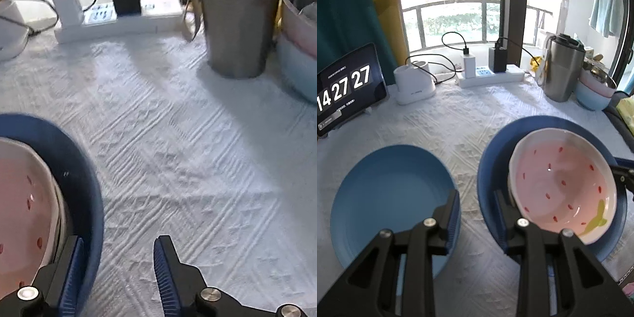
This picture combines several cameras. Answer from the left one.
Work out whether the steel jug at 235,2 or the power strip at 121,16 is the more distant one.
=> the power strip
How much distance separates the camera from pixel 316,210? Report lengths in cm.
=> 19.0 cm
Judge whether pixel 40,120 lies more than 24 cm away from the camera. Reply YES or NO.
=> NO
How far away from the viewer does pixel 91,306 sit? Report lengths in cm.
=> 16.2 cm
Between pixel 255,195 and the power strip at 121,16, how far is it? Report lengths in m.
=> 0.289 m
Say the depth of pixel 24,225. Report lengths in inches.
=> 6.0 in
